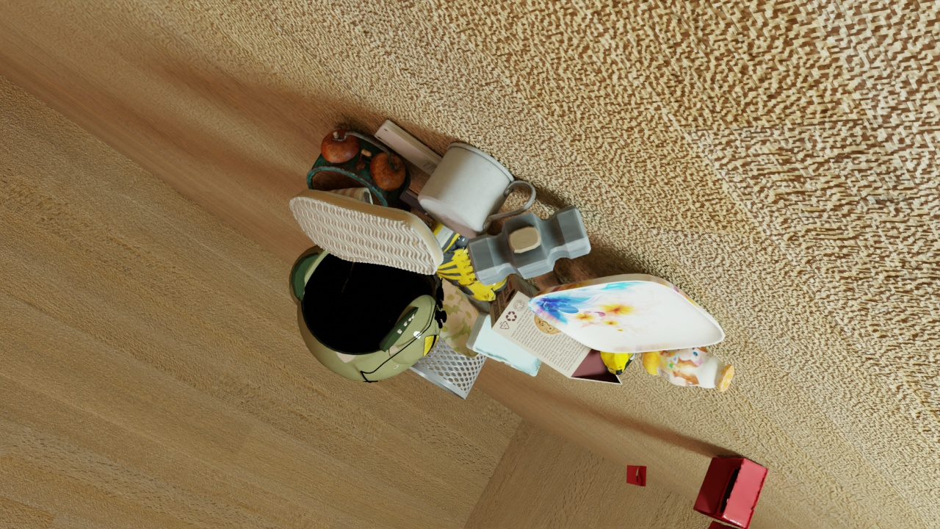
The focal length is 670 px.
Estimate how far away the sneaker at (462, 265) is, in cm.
86.1
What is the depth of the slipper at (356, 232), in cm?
81.0
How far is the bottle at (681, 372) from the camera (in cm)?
85.2
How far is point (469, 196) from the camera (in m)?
0.664
